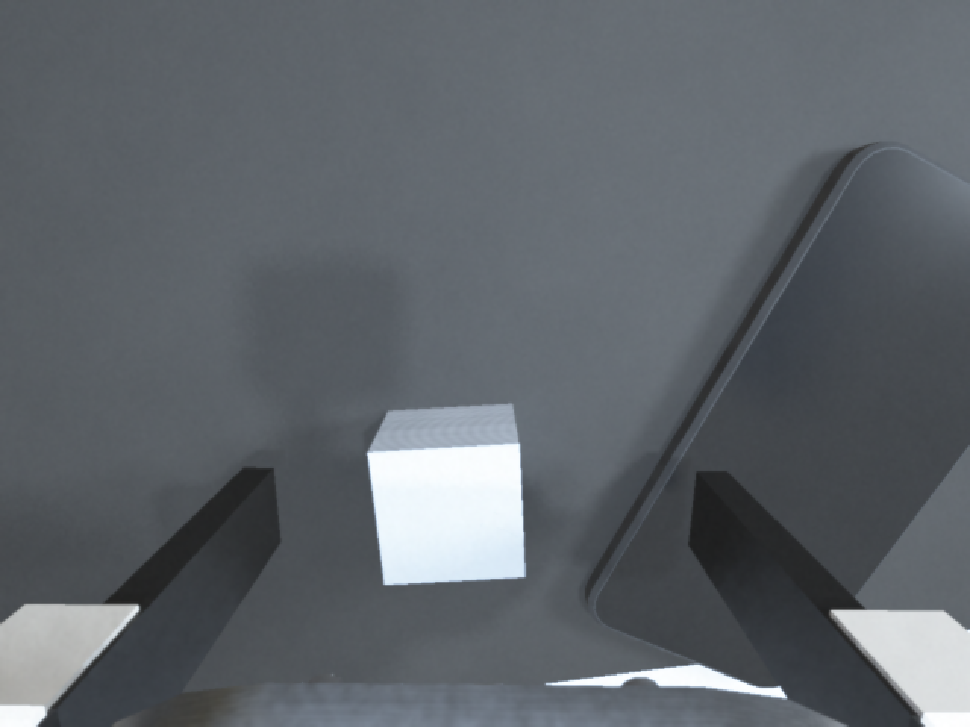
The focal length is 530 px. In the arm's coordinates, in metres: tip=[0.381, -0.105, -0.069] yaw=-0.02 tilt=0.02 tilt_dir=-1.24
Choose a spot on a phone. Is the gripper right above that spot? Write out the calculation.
Phone: pixel (816, 406)
Where the gripper would land: (484, 467)
Gap right in the image: about 0.092 m
Gap up in the image: about 0.023 m
Image right, in the arm's axes = (cos(yaw), sin(yaw)) = (cos(-0.02), sin(-0.02)) = (1.000, -0.020)
Image up, in the arm's axes = (-sin(yaw), cos(yaw)) = (0.020, 1.000)
Move = gap right * image right + gap up * image up = 0.092 * (1.000, -0.020) + 0.023 * (0.020, 1.000) = (0.092, 0.021) m
New position = tip + move = (0.381, -0.105) + (0.092, 0.021) = (0.473, -0.084) m
Length of the move = sqrt(0.092^2 + 0.021^2) = 0.094 m
Lined up (within 0.02 m)? 0.094 >= 0.02, so no
